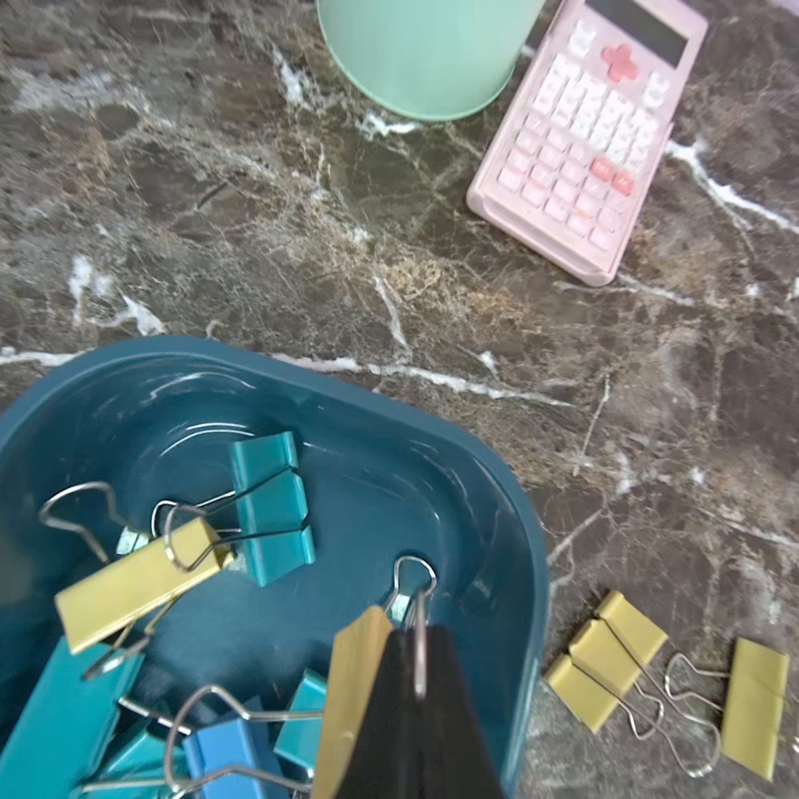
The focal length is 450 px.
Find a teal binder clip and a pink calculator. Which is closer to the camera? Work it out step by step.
Teal binder clip: pixel (62, 734), depth ≈ 14.3 cm
Pink calculator: pixel (563, 178), depth ≈ 21.8 cm
Comparison: 14.3 < 21.8
Closer to the camera: teal binder clip
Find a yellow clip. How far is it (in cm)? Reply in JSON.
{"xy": [137, 584], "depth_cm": 15.5}
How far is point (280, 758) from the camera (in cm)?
16.5
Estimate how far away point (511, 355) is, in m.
0.219
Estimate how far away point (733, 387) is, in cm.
24.3
